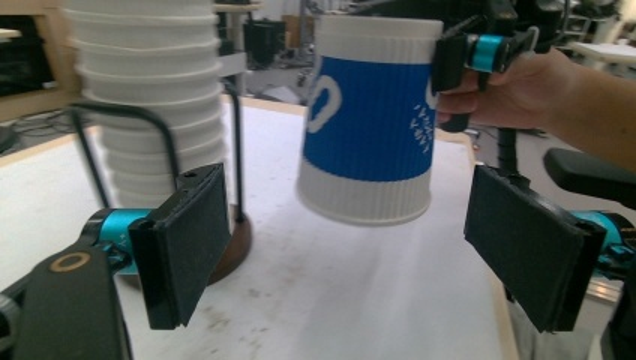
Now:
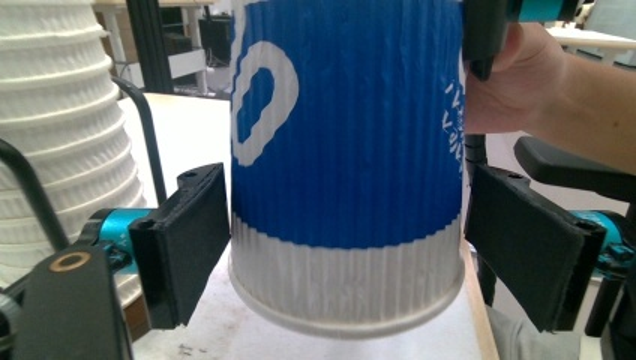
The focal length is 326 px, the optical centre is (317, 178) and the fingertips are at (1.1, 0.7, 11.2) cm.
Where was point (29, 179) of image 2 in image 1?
[170, 146]
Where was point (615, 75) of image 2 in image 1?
[630, 89]
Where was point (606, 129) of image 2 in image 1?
[614, 135]
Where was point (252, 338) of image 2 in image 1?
[306, 290]
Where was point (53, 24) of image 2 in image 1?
[198, 38]
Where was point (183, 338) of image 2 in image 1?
[252, 284]
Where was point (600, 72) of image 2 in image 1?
[615, 86]
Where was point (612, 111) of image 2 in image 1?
[620, 120]
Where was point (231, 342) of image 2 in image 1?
[290, 291]
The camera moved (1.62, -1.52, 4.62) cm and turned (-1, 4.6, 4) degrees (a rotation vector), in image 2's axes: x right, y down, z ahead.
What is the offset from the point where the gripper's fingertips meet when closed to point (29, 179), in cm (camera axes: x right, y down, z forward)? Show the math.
Same point in image 1: (170, 146)
Lens distortion: small
Without the rotation = (170, 146) rotated by (1, -4.6, -4) degrees = (135, 151)
Disparity in x = 135 - 29 = 106 px
Pixels from centre = 135 - 317 = -182 px
Depth = (focal length * move right - pixels from centre * move ahead) / disparity = (326 * 1.62 - (-182) * 4.62) / 106 = (528.12 - (-840.84)) / 106 = 1368.96 / 106 = 12.9 cm
Right of the camera = (x - centre x) * depth / focal length = (29 - 317) * 12.9 / 326 = -11.4 cm
Down from the camera = (y - centre y) * depth / focal length = (179 - 178) * 12.9 / 326 = 0.0 cm
Offset = (right, down, depth) - fingertips = (-11.4, 0.0, 12.9) - (1.1, 0.7, 11.2) = (-12.5, -0.7, 1.7) cm
Between the fingers? no
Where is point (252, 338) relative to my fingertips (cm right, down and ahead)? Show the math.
Same point in image 1: (306, 290)
Lens distortion: small
Without the rotation = (306, 290) rotated by (1, -4.6, -4) degrees = (287, 286)
Disparity in y = 286 - 338 = -52 px
Pixels from centre = 286 - 178 = 108 px
Depth = (focal length * move down - pixels from centre * move ahead) / disparity = (326 * (-1.52) - 108 * 4.62) / (-52) = (-495.52 - 498.96) / (-52) = -994.48 / (-52) = 19.1 cm
Right of the camera = (x - centre x) * depth / focal length = (252 - 317) * 19.1 / 326 = -3.8 cm
Down from the camera = (y - centre y) * depth / focal length = (338 - 178) * 19.1 / 326 = 9.4 cm
Offset = (right, down, depth) - fingertips = (-3.8, 9.4, 19.1) - (1.1, 0.7, 11.2) = (-4.9, 8.7, 7.9) cm
Between the fingers? no
